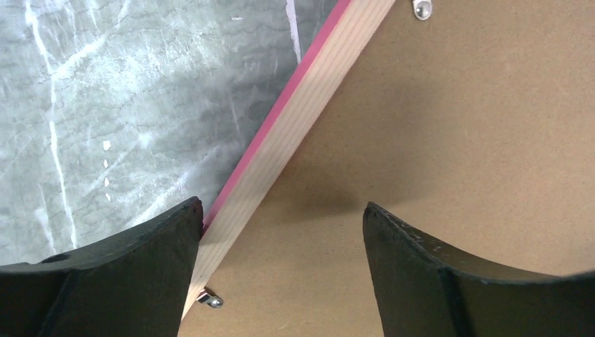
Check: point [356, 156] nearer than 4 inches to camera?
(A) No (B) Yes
(A) No
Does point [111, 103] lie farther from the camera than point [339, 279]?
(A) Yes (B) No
(B) No
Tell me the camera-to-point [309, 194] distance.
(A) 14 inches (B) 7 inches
(B) 7 inches
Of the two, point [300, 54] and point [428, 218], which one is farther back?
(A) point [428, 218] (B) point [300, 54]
(A) point [428, 218]
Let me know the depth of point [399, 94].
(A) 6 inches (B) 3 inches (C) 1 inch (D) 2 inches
(A) 6 inches
